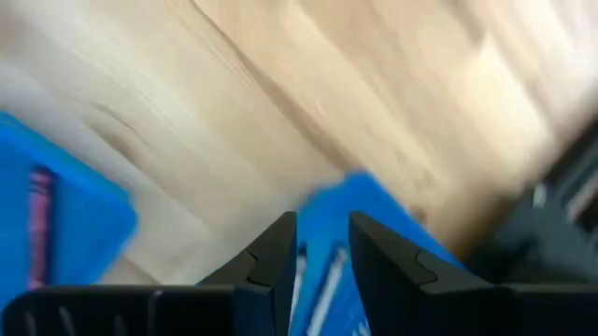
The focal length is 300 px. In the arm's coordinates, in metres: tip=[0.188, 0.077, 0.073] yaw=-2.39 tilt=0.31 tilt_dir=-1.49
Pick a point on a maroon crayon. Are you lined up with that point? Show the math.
Maroon crayon: pixel (40, 180)
Spot straight below the gripper: (286, 183)
Error right in the image ≈ -0.136 m
Error up in the image ≈ 0.005 m
Image right, in the arm's axes = (cos(yaw), sin(yaw)) = (cos(-2.39), sin(-2.39)) = (-0.731, -0.683)
Image up, in the arm's axes = (-sin(yaw), cos(yaw)) = (0.683, -0.731)
Move = error right · image right + error up · image up = -0.136 · (-0.731, -0.683) + 0.005 · (0.683, -0.731) = (0.103, 0.089) m
Target = tip + move = (0.188, 0.077) + (0.103, 0.089) = (0.291, 0.166) m
Length of the move = √(0.103² + 0.089²) = 0.136 m
Lined up (within 0.02 m)? 0.136 ≥ 0.02, so no
